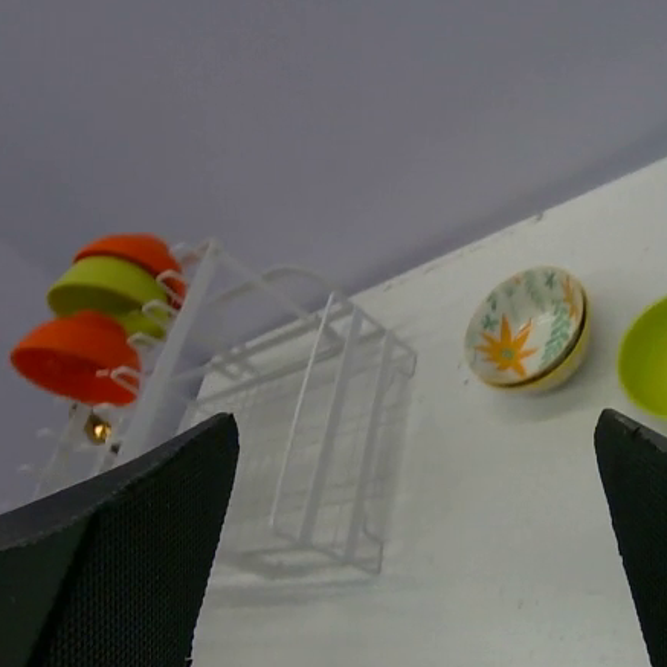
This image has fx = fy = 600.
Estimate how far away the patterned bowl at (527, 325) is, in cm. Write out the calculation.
Real size: about 12.0 cm
Edge pixels: (476, 375), (573, 278)
Size in pixels = sqrt((573 - 476)^2 + (375 - 278)^2) = 137 px
Depth = focal length * real size / size in pixels = 600 * 12.0 / 137 = 52.6 cm
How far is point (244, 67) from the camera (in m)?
0.609
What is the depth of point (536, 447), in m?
0.530
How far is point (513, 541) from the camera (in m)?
0.497
